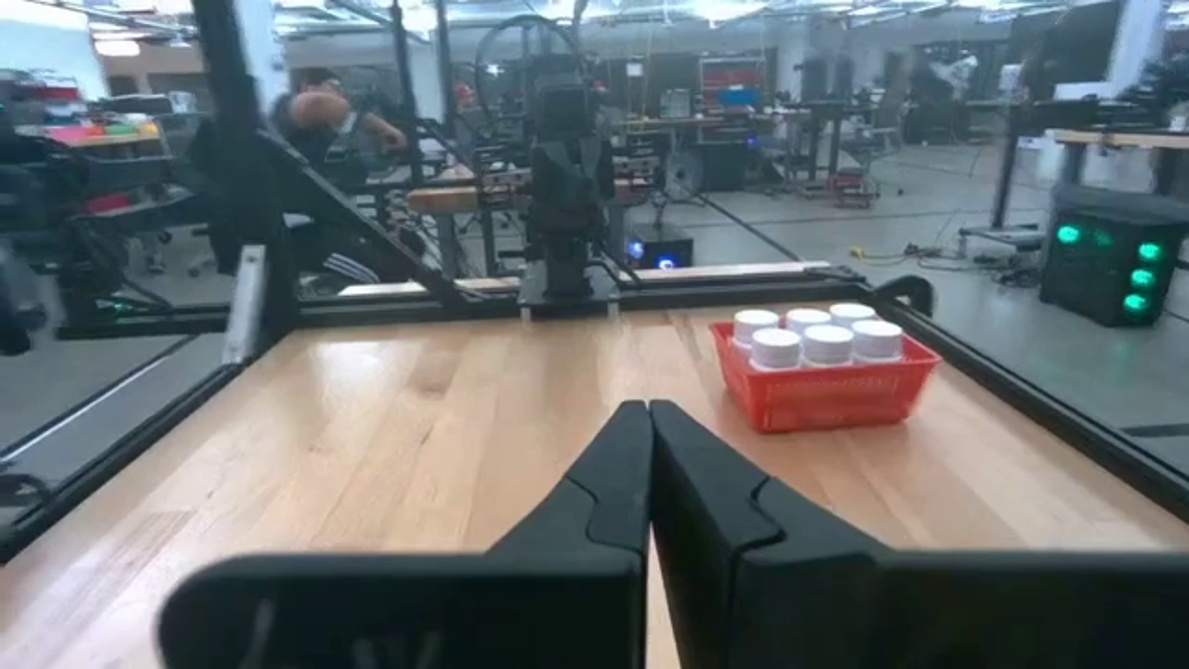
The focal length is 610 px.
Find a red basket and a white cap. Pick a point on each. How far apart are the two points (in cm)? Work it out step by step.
Red basket: at (851, 396), depth ≈ 45.8 cm
White cap: at (773, 342), depth ≈ 45.9 cm
Gap in the image plane ≈ 7.2 cm
Depth gap = 45.9 - 45.8 = 0.1 cm
Straight-line distance = √(gap in the image plane² + depth gap²) = √(7.2² + 0.1²) = 7.2 cm
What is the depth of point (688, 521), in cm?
7.9
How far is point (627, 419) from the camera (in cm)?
9.1
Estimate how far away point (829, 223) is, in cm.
466.6
